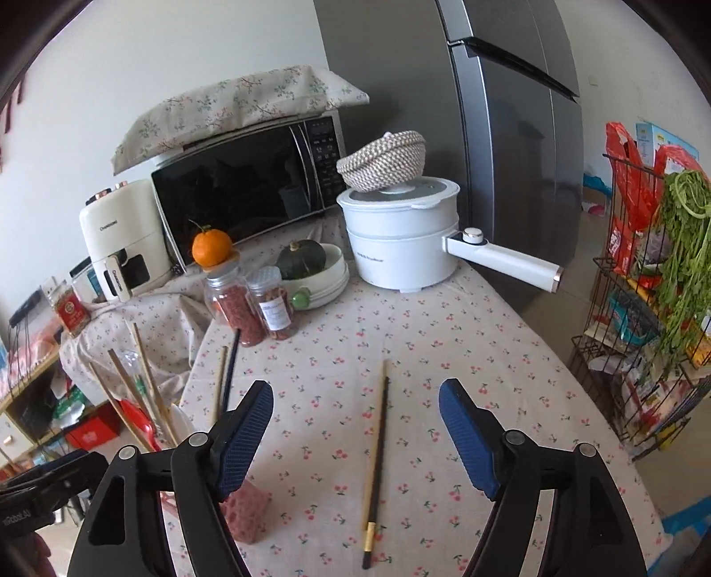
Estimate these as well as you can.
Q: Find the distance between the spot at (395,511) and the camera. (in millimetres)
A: 218 millimetres
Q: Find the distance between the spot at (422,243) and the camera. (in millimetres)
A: 445 millimetres
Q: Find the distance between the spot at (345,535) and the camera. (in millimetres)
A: 204 millimetres
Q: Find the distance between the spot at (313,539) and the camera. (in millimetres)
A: 202 millimetres
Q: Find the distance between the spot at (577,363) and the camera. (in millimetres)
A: 432 millimetres
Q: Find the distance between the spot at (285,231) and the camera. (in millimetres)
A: 678 millimetres
